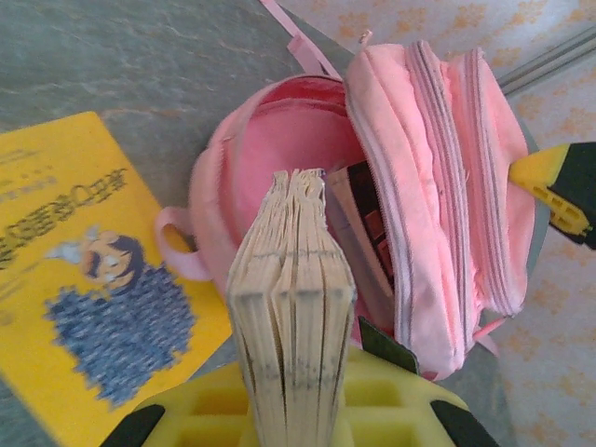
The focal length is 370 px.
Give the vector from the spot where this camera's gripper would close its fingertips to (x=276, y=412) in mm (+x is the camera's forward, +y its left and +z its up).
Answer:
(-40, 4, 7)

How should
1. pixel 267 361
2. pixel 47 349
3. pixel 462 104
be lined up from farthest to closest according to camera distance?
pixel 462 104, pixel 47 349, pixel 267 361

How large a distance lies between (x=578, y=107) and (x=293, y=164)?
60.8 cm

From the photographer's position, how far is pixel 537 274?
0.633 m

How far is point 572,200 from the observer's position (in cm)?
23.5

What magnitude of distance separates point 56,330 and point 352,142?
27.5 centimetres

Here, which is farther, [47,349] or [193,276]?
[193,276]

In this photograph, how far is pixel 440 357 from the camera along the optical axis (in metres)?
0.243

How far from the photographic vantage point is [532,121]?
69.1cm

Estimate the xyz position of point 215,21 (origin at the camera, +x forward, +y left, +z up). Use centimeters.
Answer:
(42.6, 9.1, 23.7)

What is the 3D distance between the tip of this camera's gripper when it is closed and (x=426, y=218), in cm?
16.7

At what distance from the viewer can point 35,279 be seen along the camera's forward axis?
235mm

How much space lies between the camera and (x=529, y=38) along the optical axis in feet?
2.077

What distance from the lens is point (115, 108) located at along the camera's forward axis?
1.021ft

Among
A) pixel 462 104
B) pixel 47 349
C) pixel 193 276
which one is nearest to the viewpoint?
pixel 47 349

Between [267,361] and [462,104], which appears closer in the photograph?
[267,361]

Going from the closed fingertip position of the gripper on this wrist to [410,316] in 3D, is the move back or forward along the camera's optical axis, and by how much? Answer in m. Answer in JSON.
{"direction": "forward", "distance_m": 0.147}

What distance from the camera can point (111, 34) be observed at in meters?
0.330

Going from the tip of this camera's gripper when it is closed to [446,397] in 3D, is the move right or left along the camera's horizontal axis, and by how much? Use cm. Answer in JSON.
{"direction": "right", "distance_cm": 2.6}

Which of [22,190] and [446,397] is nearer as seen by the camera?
[446,397]

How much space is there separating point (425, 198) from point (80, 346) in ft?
0.808

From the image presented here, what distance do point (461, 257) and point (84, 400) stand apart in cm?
26.4

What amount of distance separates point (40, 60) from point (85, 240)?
0.489 ft

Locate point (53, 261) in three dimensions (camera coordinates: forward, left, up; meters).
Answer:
(0.244, 0.161, -0.025)

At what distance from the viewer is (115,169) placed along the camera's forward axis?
29.3 cm

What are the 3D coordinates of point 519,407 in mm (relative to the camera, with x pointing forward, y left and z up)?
(617, -384, -312)

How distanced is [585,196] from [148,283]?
30.9 centimetres
